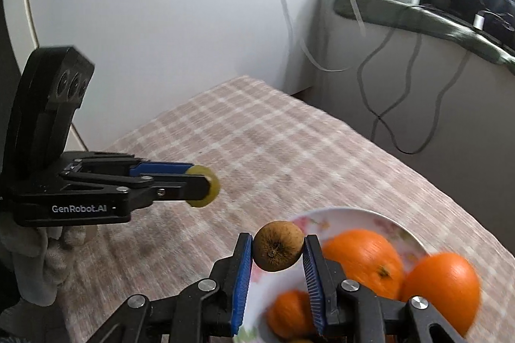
Depth to the brown fruit at [278, 242], please. In meters, please. Answer in JSON.
Answer: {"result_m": 0.109}
How wide must the gripper open to fit around the brown fruit at [278, 242], in meters? Answer in JSON.
Answer: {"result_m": 0.025}
